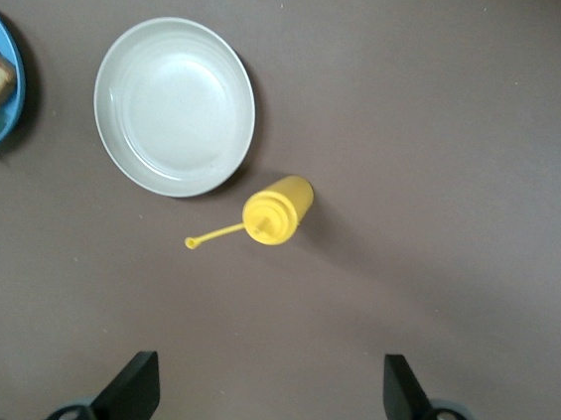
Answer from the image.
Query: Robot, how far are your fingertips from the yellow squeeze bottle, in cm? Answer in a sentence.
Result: From the fingertips, the distance to the yellow squeeze bottle comes to 16.8 cm.
